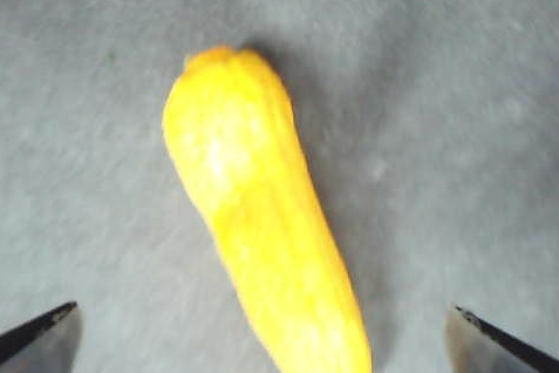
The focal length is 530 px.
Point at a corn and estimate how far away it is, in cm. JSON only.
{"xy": [265, 241], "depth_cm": 17.3}
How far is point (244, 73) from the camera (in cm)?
16.9
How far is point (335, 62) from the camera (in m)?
0.197
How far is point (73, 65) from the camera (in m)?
0.205
